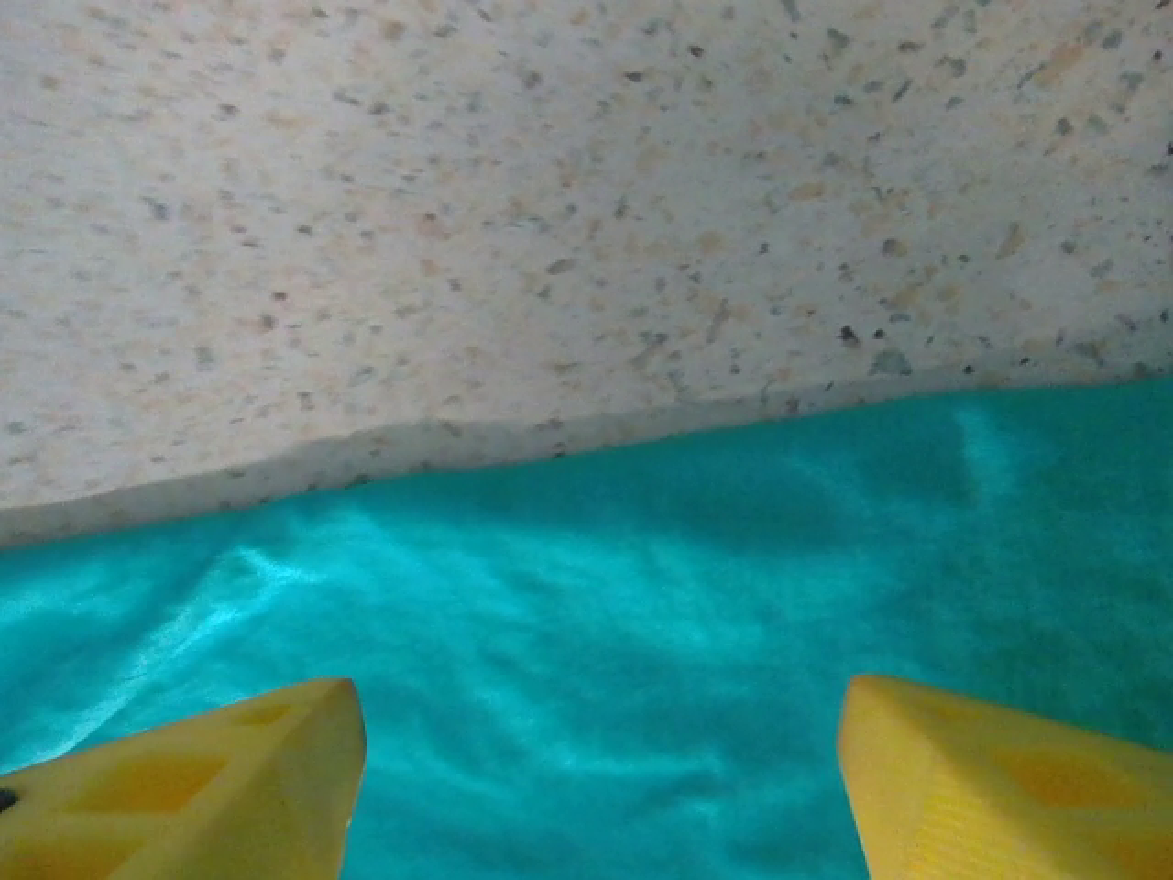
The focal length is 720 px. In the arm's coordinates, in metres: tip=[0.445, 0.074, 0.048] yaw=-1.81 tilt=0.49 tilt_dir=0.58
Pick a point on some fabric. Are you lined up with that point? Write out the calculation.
Fabric: pixel (600, 649)
Where the gripper would land: (660, 634)
Offset right in the picture ~ -0.010 m
Offset up in the picture ~ -0.005 m
Picture right, in the arm's axes = (cos(yaw), sin(yaw)) = (cos(-1.81), sin(-1.81)) = (-0.237, -0.972)
Picture up, in the arm's axes = (-sin(yaw), cos(yaw)) = (0.972, -0.237)
Move = offset right * picture right + offset up * picture up = -0.010 * (-0.237, -0.972) + (-0.005) * (0.972, -0.237) = (-0.002, 0.011) m
Target = tip + move = (0.445, 0.074) + (-0.002, 0.011) = (0.443, 0.085) m
Length of the move = sqrt((-0.002)**2 + 0.011**2) = 0.011 m
Lined up (within 0.02 m)? 0.011 < 0.02, so yes
